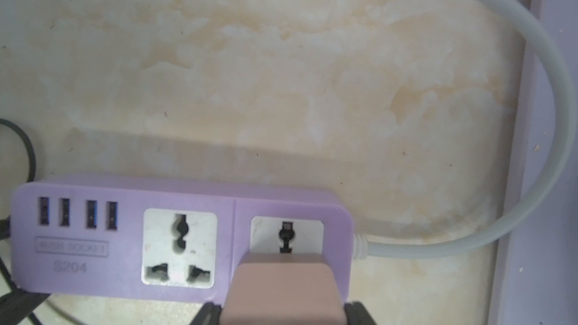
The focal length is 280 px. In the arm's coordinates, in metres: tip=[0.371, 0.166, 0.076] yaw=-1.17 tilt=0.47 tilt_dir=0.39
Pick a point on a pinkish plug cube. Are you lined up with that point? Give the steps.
Pinkish plug cube: at (282, 296)
Where the gripper would land: (284, 297)
Gap right in the image ≈ -0.001 m
Gap up in the image ≈ 0.004 m
Image right, in the arm's axes = (cos(yaw), sin(yaw)) = (cos(-1.17), sin(-1.17)) = (0.390, -0.921)
Image up, in the arm's axes = (-sin(yaw), cos(yaw)) = (0.921, 0.390)
Move = gap right * image right + gap up * image up = -0.001 * (0.390, -0.921) + 0.004 * (0.921, 0.390) = (0.003, 0.002) m
Goal = tip + move = (0.371, 0.166) + (0.003, 0.002) = (0.374, 0.168) m
Distance to move = sqrt(0.003^2 + 0.002^2) = 0.004 m
Lined up (within 0.02 m)? 0.004 < 0.02, so yes
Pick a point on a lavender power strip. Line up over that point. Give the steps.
Lavender power strip: at (84, 271)
Where the gripper would land: (284, 297)
Gap right in the image ≈ -0.091 m
Gap up in the image ≈ -0.005 m (as if seen from straight overhead; perspective puts the point's pixel above the landing spot)
Image right, in the arm's axes = (cos(yaw), sin(yaw)) = (cos(-1.17), sin(-1.17)) = (0.390, -0.921)
Image up, in the arm's axes = (-sin(yaw), cos(yaw)) = (0.921, 0.390)
Move = gap right * image right + gap up * image up = -0.091 * (0.390, -0.921) + (-0.005) * (0.921, 0.390) = (-0.040, 0.082) m
Goal = tip + move = (0.371, 0.166) + (-0.040, 0.082) = (0.331, 0.248) m
Distance to move = sqrt((-0.040)^2 + 0.082^2) = 0.091 m
Lined up before moving (within 0.02 m)? 0.091 >= 0.02, so no
